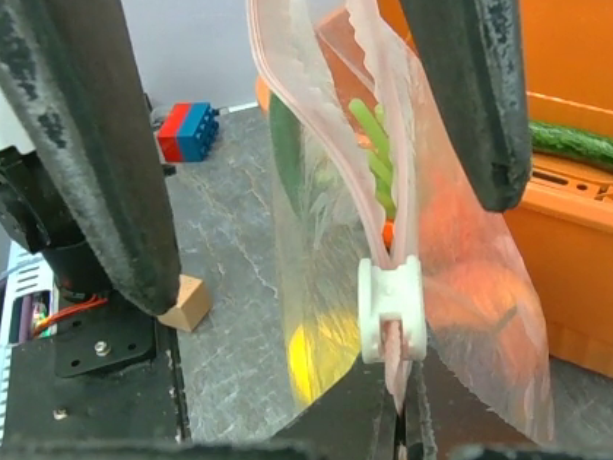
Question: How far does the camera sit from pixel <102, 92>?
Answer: About 7.6 cm

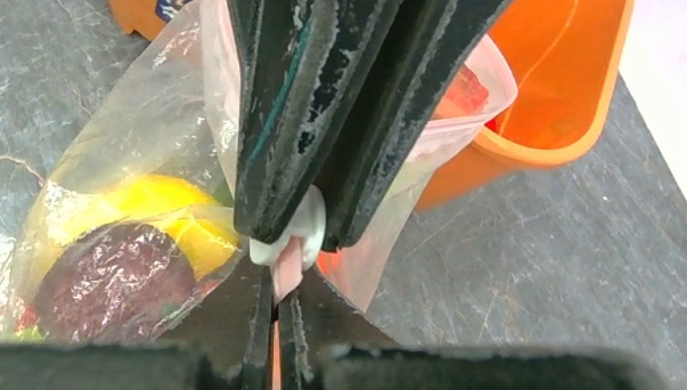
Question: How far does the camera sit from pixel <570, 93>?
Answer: About 43.9 cm

